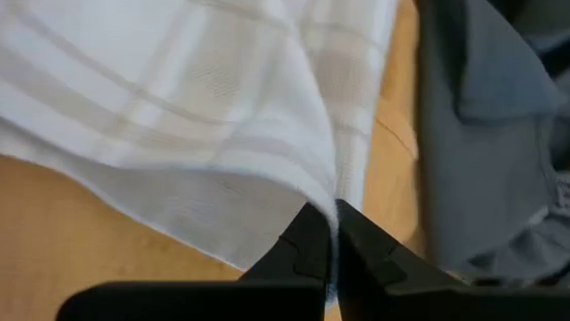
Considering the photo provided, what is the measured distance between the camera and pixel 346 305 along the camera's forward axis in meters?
0.08

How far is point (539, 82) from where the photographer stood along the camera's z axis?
23.7 centimetres

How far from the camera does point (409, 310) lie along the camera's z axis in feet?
0.16

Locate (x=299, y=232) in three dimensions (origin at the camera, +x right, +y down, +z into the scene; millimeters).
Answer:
(3, 17, 79)

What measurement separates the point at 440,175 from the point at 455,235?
0.148 feet

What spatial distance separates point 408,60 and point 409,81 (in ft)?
0.05

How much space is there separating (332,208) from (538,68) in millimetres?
234

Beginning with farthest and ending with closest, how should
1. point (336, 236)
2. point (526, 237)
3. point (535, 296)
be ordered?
point (526, 237), point (336, 236), point (535, 296)

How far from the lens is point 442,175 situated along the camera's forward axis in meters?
0.23

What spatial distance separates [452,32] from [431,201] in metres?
0.12

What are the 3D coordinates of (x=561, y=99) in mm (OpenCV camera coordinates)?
(215, -47, 250)

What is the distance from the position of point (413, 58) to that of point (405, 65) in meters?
0.01

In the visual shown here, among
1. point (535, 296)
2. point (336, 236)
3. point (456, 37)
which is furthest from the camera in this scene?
point (456, 37)

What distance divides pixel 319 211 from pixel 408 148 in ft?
0.51

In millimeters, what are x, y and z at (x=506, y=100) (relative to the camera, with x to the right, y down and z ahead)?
(161, -43, 235)

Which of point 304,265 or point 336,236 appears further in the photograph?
point 336,236

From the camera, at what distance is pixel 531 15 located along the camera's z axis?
0.24 metres

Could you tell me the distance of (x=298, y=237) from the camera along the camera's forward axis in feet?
0.25

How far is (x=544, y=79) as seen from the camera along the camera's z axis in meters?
0.24

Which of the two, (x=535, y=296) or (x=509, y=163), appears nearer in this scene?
(x=535, y=296)

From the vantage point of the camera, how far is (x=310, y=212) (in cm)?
9.1

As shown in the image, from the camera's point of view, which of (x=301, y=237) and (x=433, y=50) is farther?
(x=433, y=50)

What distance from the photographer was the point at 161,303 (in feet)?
0.12
